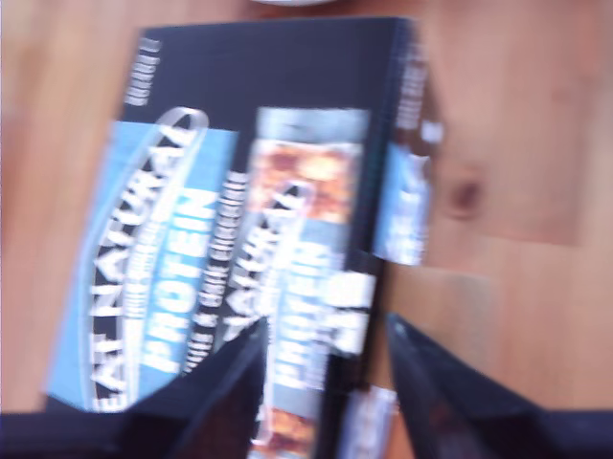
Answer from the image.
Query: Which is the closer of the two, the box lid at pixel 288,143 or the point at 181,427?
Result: That would be the point at 181,427.
